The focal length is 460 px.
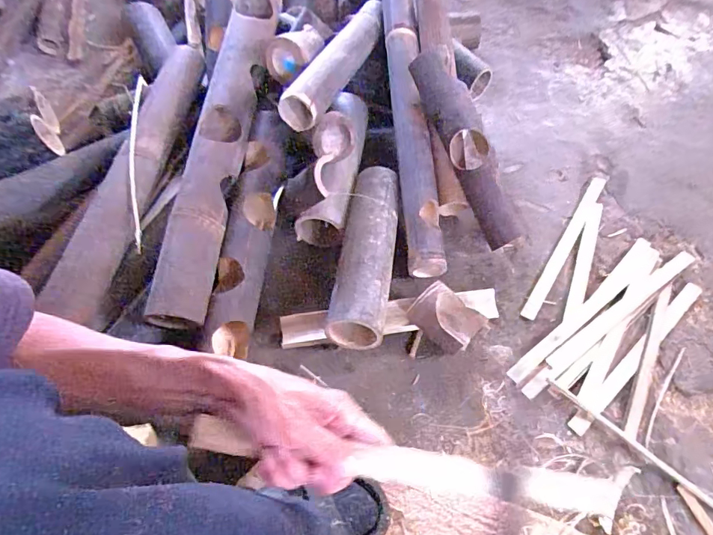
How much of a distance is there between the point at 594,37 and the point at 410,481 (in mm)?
1145

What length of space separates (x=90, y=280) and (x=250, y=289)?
0.217 m

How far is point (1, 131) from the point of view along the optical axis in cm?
86.8

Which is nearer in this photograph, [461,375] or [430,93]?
[461,375]

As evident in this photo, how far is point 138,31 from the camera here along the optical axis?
1.151m

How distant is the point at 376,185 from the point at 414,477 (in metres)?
0.543

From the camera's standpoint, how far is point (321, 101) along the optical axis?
799 mm

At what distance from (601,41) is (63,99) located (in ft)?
3.914

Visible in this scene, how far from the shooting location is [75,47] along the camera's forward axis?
1.243 m

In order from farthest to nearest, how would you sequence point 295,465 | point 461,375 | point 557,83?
point 557,83, point 461,375, point 295,465

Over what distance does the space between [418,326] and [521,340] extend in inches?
6.53

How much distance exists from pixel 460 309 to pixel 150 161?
555 mm

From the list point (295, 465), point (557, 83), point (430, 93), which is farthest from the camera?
point (557, 83)

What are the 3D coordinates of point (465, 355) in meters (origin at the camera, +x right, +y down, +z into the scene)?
(0.173, 0.140, 0.692)

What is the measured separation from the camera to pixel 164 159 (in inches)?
31.94

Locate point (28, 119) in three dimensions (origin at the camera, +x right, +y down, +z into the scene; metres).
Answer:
(-0.556, -0.246, 0.880)

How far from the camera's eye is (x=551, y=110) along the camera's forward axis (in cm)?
97.5

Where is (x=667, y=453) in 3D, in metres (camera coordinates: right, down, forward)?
(0.436, 0.261, 0.581)

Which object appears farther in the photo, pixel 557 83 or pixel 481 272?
pixel 557 83

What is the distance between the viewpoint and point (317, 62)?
2.599 ft

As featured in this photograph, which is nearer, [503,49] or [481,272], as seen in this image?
[481,272]

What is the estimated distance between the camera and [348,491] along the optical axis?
20.24 inches

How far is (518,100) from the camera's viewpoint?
989 mm
